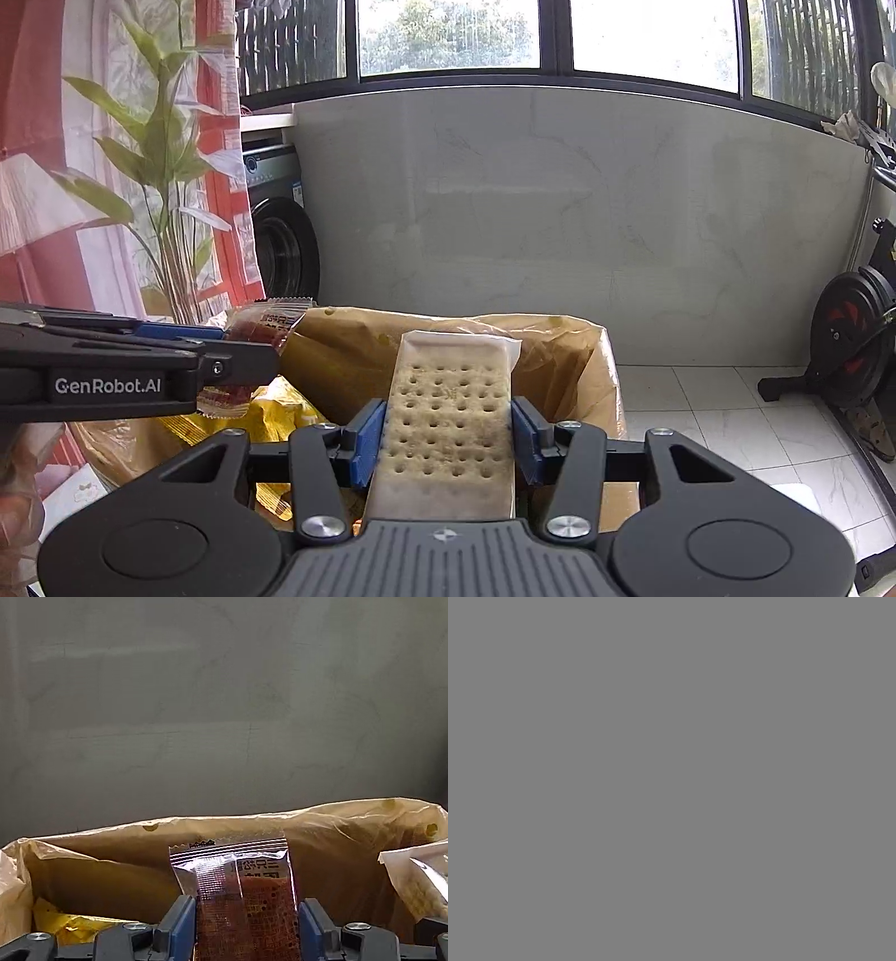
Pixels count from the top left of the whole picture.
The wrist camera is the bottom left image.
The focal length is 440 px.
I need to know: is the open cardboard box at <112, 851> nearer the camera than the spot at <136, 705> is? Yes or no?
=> Yes.
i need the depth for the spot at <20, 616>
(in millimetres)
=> Around 1116 millimetres.
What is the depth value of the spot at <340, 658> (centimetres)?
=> Around 145.1 centimetres.
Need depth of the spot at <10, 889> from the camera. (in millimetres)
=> Around 214 millimetres.
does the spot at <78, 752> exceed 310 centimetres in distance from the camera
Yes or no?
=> No.
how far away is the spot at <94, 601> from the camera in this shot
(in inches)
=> Around 45.8 inches.
